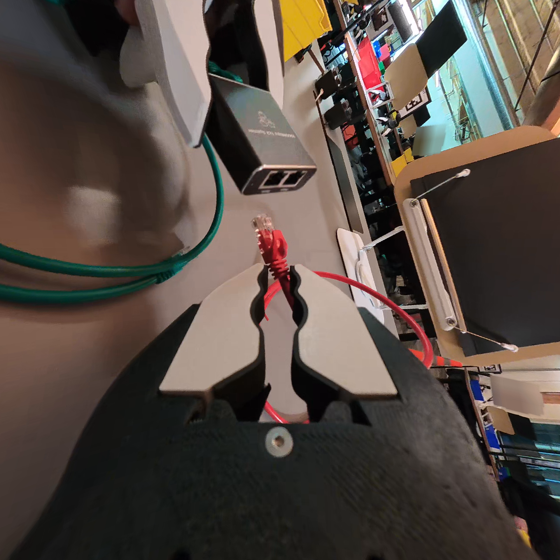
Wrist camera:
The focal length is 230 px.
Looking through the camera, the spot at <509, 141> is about 14.3 inches away.
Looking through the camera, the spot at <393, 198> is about 73.1 inches away.
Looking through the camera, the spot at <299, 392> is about 3.1 inches away.
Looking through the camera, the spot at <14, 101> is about 5.0 inches away.
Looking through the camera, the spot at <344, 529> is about 1.6 inches away.
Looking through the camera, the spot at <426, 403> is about 2.5 inches away.
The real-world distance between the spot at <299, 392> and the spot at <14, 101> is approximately 8.1 inches.
